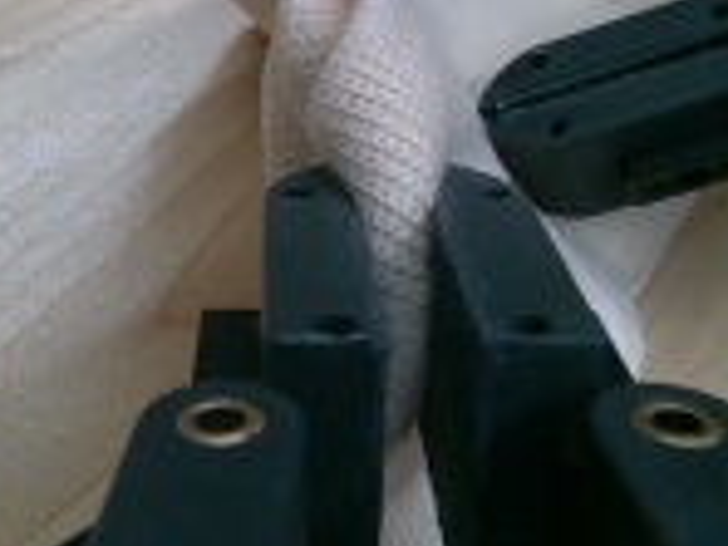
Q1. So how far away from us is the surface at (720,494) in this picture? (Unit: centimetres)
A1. 6.6 cm

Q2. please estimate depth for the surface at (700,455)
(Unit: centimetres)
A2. 7.0 cm

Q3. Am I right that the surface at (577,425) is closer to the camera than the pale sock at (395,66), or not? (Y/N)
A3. Y

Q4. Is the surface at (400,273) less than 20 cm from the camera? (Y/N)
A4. Y

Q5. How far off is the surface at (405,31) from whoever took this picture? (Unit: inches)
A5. 4.2 in

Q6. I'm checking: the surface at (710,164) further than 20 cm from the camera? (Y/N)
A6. N

